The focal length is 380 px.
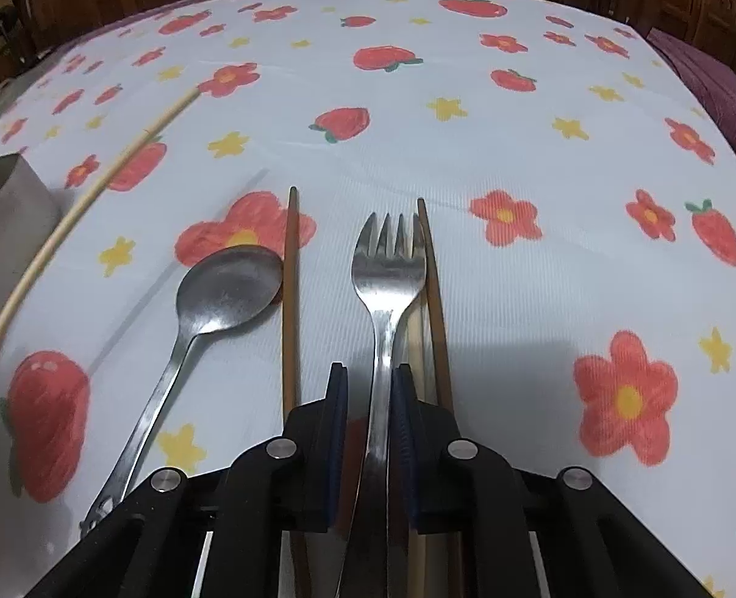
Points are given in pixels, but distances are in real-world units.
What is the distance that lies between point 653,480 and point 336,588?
4.89 inches

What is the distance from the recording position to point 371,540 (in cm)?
10.3

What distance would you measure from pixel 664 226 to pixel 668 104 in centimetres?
18.5

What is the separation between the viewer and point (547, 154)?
186 millimetres

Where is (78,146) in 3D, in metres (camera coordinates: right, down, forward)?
(-0.251, -0.129, 0.233)

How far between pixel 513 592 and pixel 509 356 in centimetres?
9.9

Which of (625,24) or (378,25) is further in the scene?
(625,24)

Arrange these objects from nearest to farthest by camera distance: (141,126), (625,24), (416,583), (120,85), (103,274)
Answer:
(416,583) → (103,274) → (141,126) → (120,85) → (625,24)

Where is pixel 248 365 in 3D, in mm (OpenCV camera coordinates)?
(-46, 26, 137)

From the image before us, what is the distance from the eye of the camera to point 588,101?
0.712ft

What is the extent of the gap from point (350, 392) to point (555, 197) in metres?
0.138

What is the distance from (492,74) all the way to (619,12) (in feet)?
1.897

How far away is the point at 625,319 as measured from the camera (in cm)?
13.6

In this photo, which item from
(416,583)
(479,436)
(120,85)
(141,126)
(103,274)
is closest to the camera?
(416,583)

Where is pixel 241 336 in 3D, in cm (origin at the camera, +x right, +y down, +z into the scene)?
(-5.0, 1.5, 14.3)

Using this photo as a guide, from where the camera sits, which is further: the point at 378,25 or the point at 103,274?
the point at 378,25

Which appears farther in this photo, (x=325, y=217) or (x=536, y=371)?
(x=325, y=217)

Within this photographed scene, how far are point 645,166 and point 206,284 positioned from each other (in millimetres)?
262

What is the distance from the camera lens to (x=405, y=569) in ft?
0.323

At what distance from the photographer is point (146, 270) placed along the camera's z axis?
0.162 meters

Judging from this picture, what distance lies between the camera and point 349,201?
0.569 feet

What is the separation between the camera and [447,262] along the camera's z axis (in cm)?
15.4

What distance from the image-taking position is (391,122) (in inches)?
8.00
